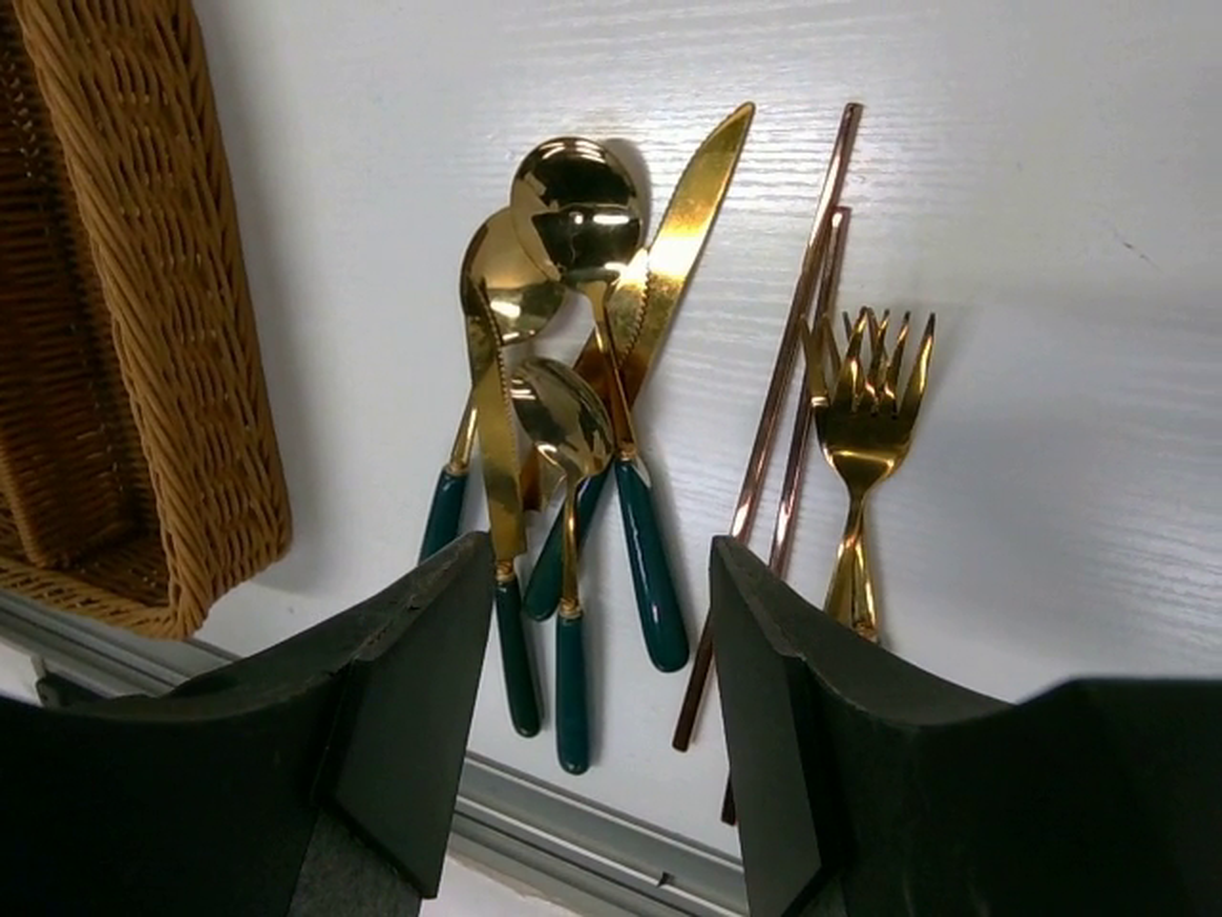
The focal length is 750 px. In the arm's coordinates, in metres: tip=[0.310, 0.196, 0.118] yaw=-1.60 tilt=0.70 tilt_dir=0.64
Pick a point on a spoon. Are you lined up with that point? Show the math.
Spoon: at (562, 415)
Spot straight below the gripper: (760, 420)
Gap right in the picture ≈ -0.053 m
Gap up in the picture ≈ 0.002 m
Picture right, in the arm's axes = (cos(yaw), sin(yaw)) = (cos(-1.60), sin(-1.60)) = (-0.029, -1.000)
Picture up, in the arm's axes = (-sin(yaw), cos(yaw)) = (1.000, -0.029)
Move = gap right × picture right + gap up × picture up = -0.053 × (-0.029, -1.000) + 0.002 × (1.000, -0.029) = (0.004, 0.053) m
Goal = tip + move = (0.310, 0.196) + (0.004, 0.053) = (0.314, 0.249) m
Length of the move = √(0.004² + 0.053²) = 0.053 m
Lined up (within 0.02 m)? 0.053 ≥ 0.02, so no
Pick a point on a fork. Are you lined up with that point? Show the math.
Fork: at (863, 419)
Spot straight below the gripper: (760, 420)
Gap right in the picture ≈ 0.031 m
Gap up in the picture ≈ 0.006 m
Picture right, in the arm's axes = (cos(yaw), sin(yaw)) = (cos(-1.60), sin(-1.60)) = (-0.029, -1.000)
Picture up, in the arm's axes = (-sin(yaw), cos(yaw)) = (1.000, -0.029)
Move = gap right × picture right + gap up × picture up = 0.031 × (-0.029, -1.000) + 0.006 × (1.000, -0.029) = (0.005, -0.031) m
Goal = tip + move = (0.310, 0.196) + (0.005, -0.031) = (0.315, 0.165) m
Length of the move = √(0.005² + (-0.031)²) = 0.031 m
Lined up (within 0.02 m)? 0.031 ≥ 0.02, so no
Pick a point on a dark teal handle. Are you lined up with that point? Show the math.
Dark teal handle: at (659, 610)
Spot straight below the gripper: (760, 420)
Gap right in the picture ≈ -0.030 m
Gap up in the picture ≈ -0.071 m
Picture right, in the arm's axes = (cos(yaw), sin(yaw)) = (cos(-1.60), sin(-1.60)) = (-0.029, -1.000)
Picture up, in the arm's axes = (-sin(yaw), cos(yaw)) = (1.000, -0.029)
Move = gap right × picture right + gap up × picture up = -0.030 × (-0.029, -1.000) + (-0.071) × (1.000, -0.029) = (-0.070, 0.032) m
Goal = tip + move = (0.310, 0.196) + (-0.070, 0.032) = (0.240, 0.228) m
Length of the move = √((-0.070)² + 0.032²) = 0.077 m
Lined up (within 0.02 m)? 0.077 ≥ 0.02, so no
